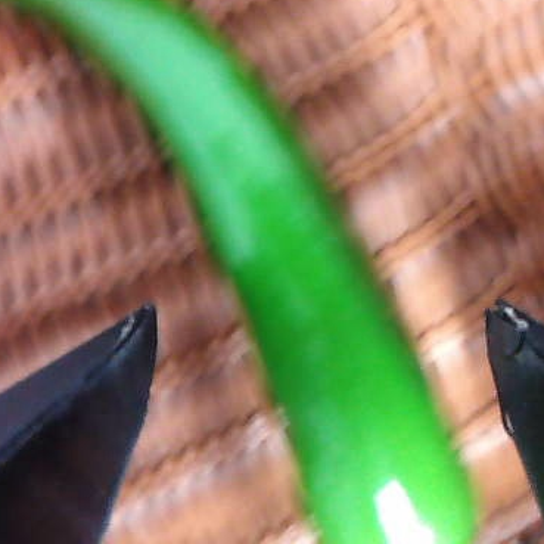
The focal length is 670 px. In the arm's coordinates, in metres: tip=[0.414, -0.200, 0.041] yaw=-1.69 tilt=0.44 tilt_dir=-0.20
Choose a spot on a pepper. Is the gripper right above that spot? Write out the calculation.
Pepper: at (270, 233)
Spot straight below the gripper: (324, 326)
Error right in the image ≈ -0.010 m
Error up in the image ≈ 0.018 m
Image right, in the arm's axes = (cos(yaw), sin(yaw)) = (cos(-1.69), sin(-1.69)) = (-0.119, -0.993)
Image up, in the arm's axes = (-sin(yaw), cos(yaw)) = (0.993, -0.119)
Move = error right · image right + error up · image up = -0.010 · (-0.119, -0.993) + 0.018 · (0.993, -0.119) = (0.019, 0.008) m
Goal = tip + move = (0.414, -0.200) + (0.019, 0.008) = (0.433, -0.192) m
Distance to move = √(0.019² + 0.008²) = 0.021 m
Lined up (within 0.02 m)? 0.021 ≥ 0.02, so no
